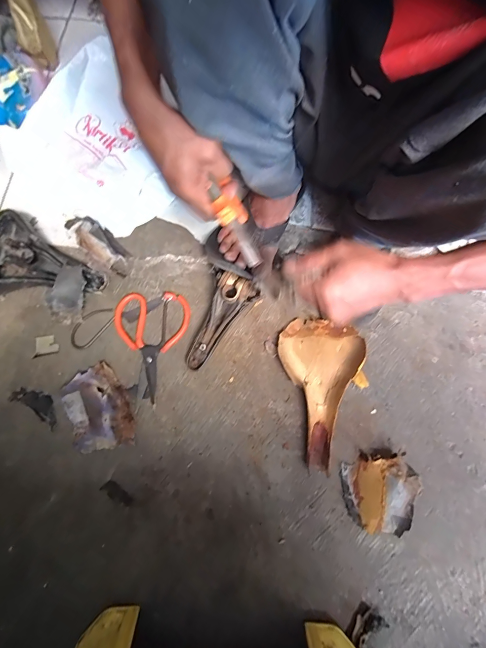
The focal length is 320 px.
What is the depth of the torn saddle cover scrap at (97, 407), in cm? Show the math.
Edges: (86, 369), (112, 448)
Actual span: about 13.2 cm
Span in pixels = sqrt((112 - 86)^2 + (448 - 369)^2) = 83 px
Depth = focal length * actual span / span in pixels = 320 * 13.2 / 83 = 50.9 cm
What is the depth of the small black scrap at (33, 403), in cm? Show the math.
Edges: (12, 392), (56, 423)
Actual span: about 8.6 cm
Span in pixels = sqrt((56 - 12)^2 + (423 - 392)^2) = 54 px
Depth = focal length * actual span / span in pixels = 320 * 8.6 / 54 = 51.0 cm
